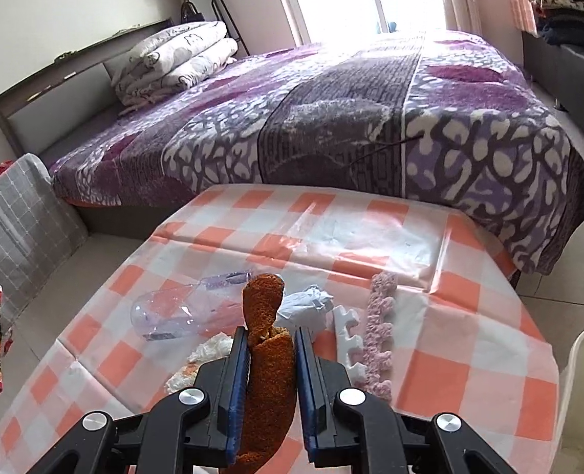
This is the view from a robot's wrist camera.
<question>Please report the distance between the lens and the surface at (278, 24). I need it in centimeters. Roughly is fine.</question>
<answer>about 224 cm</answer>
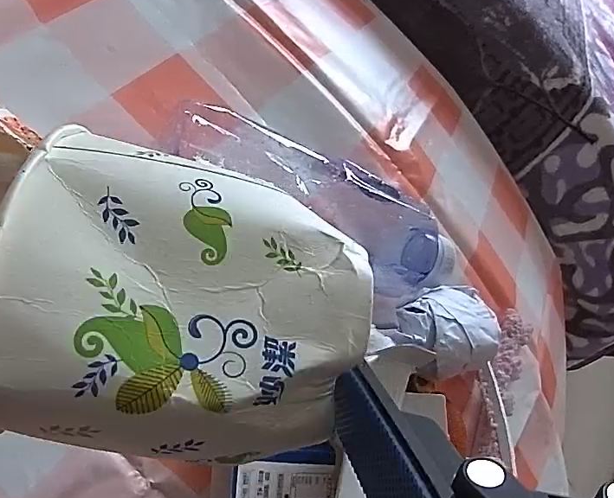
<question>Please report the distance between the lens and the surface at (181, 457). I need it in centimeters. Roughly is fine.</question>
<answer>about 11 cm</answer>
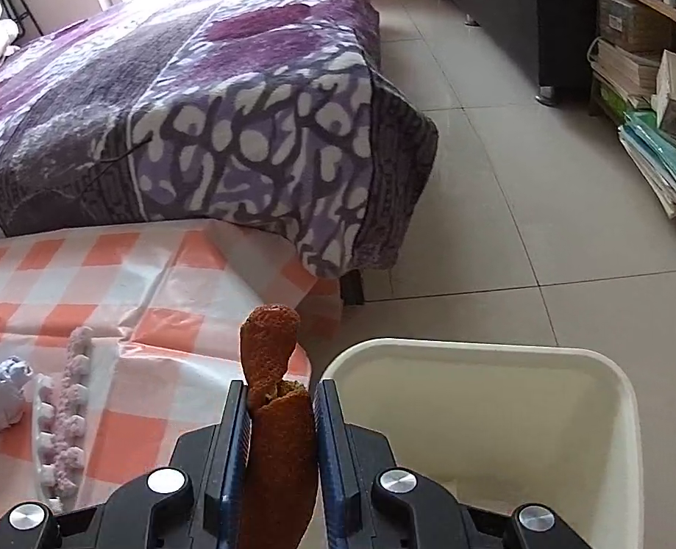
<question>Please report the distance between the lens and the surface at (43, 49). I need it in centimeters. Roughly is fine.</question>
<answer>about 129 cm</answer>
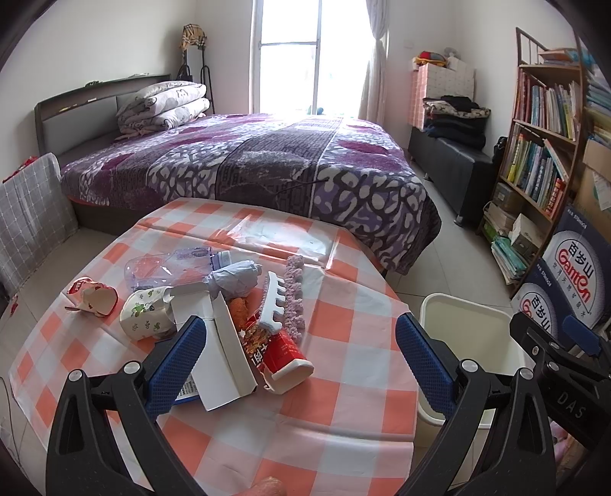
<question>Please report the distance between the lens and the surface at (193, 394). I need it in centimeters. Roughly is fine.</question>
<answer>about 20 cm</answer>
